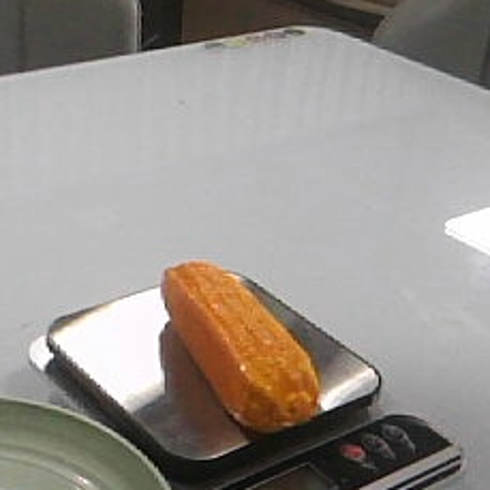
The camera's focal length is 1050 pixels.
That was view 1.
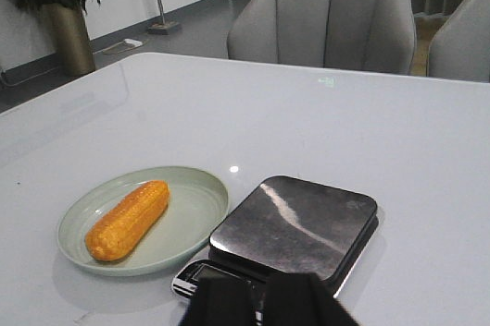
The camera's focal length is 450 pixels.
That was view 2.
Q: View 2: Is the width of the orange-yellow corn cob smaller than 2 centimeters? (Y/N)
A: N.
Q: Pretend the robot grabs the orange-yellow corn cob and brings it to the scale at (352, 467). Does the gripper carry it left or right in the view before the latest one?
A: Right.
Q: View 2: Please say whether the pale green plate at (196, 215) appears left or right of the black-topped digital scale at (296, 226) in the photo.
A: Left.
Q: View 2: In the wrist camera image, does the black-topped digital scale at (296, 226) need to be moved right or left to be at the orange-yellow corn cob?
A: Left.
